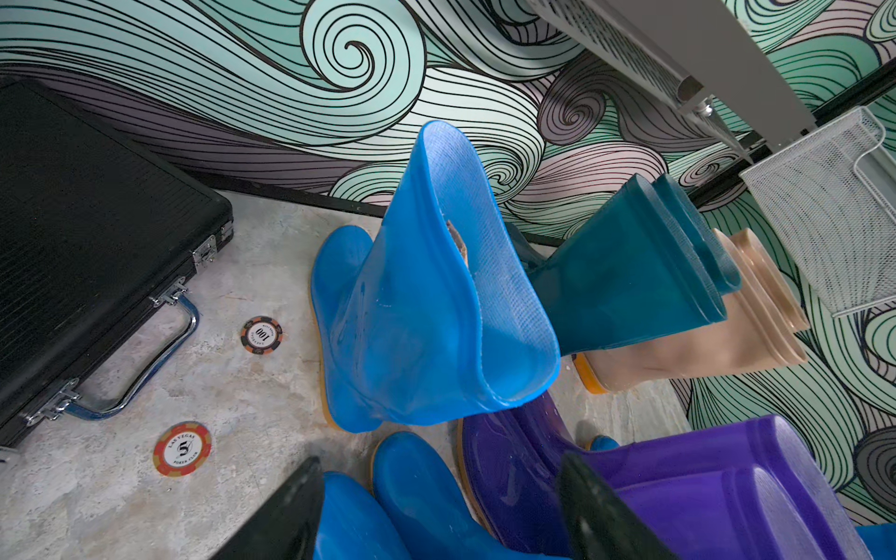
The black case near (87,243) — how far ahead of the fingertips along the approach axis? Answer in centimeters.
18.3cm or so.

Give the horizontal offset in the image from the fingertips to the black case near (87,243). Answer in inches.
11.5in to the left to line up with the black case near (87,243).

